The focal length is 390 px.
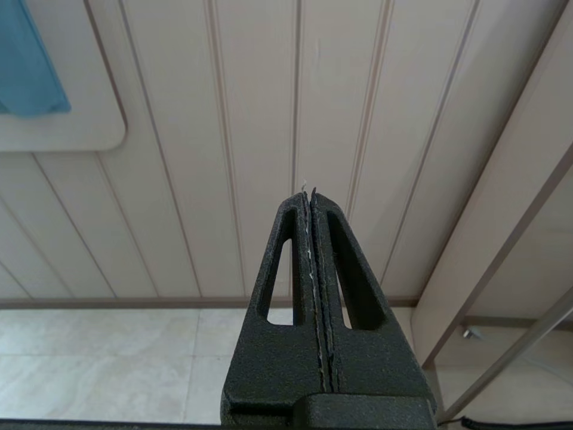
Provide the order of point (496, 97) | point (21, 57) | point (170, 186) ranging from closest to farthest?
1. point (21, 57)
2. point (496, 97)
3. point (170, 186)

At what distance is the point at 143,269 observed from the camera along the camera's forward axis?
3.313 feet

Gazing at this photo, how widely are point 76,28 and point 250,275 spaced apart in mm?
676

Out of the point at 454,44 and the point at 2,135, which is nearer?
the point at 454,44

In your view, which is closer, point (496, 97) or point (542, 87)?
point (542, 87)

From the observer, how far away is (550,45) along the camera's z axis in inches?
22.80

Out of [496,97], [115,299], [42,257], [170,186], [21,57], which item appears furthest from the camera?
[115,299]

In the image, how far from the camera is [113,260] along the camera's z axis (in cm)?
98.0

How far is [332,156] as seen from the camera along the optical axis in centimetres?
75.1

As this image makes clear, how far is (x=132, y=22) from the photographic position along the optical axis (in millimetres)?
564

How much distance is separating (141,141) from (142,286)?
49.8 cm

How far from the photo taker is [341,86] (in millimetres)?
645

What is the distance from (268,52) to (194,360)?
2.580 ft

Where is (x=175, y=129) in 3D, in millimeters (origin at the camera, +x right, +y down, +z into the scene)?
(-195, -152, 698)

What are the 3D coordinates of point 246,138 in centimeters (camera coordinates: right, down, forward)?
(-7.1, -13.9, 71.7)

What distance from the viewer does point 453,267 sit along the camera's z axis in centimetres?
88.4

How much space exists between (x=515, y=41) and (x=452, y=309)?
53.0cm

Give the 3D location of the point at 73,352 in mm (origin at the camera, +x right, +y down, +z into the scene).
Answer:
(-569, 368, 1041)

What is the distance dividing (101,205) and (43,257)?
269 mm

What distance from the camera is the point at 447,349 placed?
1.078 metres

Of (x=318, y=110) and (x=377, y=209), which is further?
(x=377, y=209)

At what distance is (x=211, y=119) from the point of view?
0.687 m

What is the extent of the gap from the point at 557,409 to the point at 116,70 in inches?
48.02
